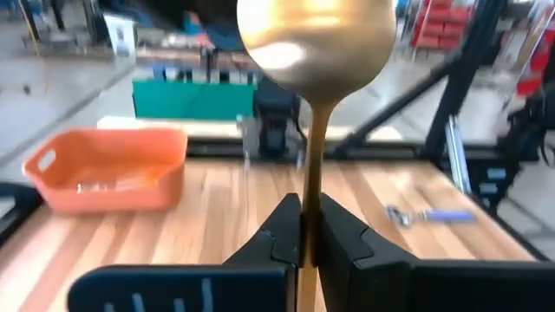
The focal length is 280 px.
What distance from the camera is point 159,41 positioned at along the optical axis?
1.728 meters

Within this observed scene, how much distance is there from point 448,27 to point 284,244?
19.694 feet

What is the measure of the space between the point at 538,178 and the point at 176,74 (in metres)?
2.999

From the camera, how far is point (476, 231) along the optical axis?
17.66 inches

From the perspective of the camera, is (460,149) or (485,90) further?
(485,90)

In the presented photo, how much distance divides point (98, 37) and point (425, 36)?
577.4 cm

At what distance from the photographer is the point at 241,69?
1518mm

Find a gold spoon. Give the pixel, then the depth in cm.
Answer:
[314,35], 7.8 cm

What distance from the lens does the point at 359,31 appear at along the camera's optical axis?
7.9 centimetres

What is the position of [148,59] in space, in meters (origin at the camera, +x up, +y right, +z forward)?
(0.520, -0.686, 1.464)

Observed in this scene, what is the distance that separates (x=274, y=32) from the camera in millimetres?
80

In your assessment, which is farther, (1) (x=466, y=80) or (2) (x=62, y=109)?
(2) (x=62, y=109)

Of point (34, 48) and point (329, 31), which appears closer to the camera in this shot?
point (329, 31)

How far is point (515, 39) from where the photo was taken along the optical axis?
160.63 inches

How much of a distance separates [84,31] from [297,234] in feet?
20.751

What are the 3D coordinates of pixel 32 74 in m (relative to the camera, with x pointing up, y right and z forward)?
(1.107, -3.240, 3.647)

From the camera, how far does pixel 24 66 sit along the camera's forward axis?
390.3 centimetres

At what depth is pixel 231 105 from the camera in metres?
1.493
